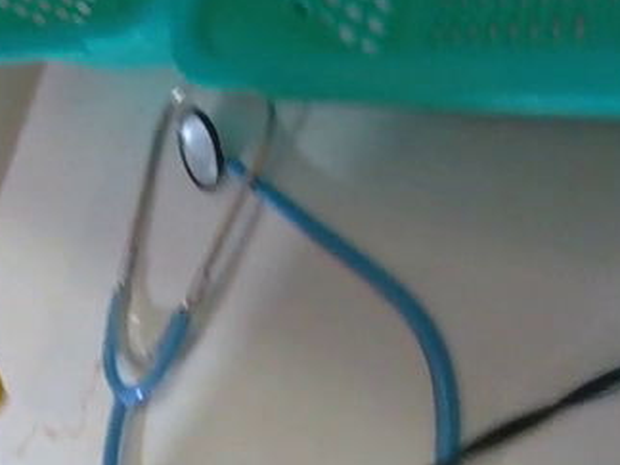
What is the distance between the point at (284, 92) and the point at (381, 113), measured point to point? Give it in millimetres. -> about 114 millimetres
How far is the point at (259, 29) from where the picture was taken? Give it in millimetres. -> about 305 millimetres
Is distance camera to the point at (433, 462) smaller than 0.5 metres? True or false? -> true
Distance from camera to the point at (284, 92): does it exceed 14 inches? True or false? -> false
